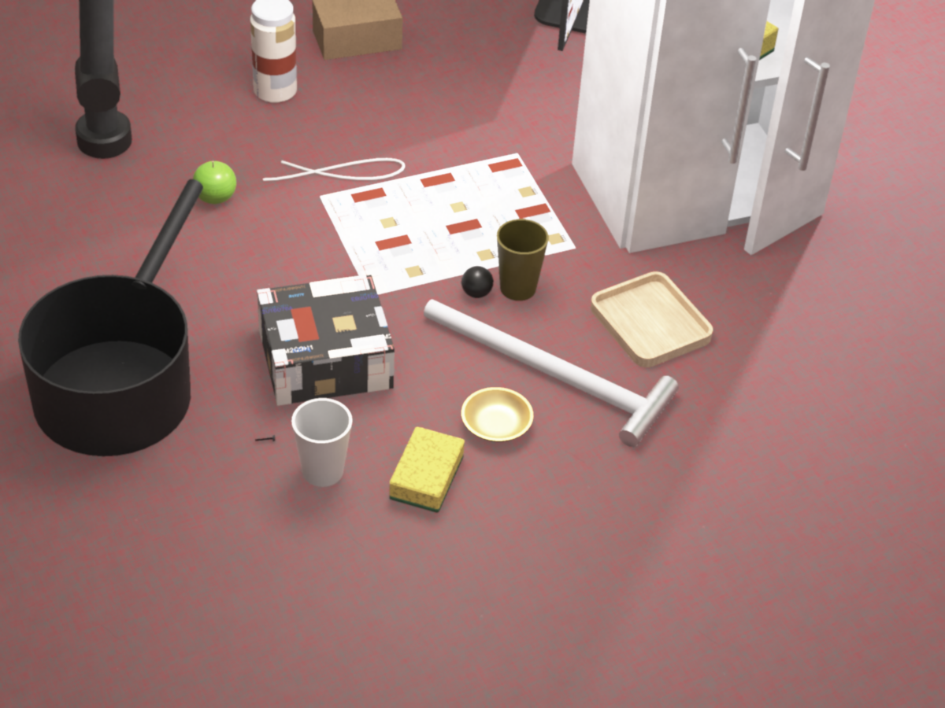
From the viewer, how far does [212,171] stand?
2557mm

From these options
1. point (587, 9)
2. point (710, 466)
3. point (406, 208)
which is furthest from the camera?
point (587, 9)

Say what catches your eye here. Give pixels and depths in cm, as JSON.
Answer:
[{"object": "pot", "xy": [111, 355], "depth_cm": 237.8}, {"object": "tray", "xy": [651, 319], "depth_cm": 246.9}]

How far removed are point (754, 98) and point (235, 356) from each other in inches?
33.96

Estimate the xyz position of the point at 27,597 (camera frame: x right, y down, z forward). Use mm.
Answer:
(-501, 274, 2117)

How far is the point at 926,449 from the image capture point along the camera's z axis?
2336mm

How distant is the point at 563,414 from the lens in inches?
92.44

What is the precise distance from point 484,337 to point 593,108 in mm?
376

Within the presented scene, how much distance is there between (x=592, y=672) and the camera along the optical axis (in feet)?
6.830

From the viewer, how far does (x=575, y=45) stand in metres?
2.883

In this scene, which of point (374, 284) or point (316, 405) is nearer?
point (316, 405)

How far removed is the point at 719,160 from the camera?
8.155ft

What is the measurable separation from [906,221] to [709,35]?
19.22 inches

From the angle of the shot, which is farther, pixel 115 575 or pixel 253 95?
pixel 253 95

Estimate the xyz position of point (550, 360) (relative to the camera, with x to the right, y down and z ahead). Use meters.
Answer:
(0.098, 0.008, 2.378)

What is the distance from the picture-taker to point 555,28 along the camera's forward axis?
291.0 centimetres

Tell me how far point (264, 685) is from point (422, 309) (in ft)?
2.012

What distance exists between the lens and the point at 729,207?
100.70 inches
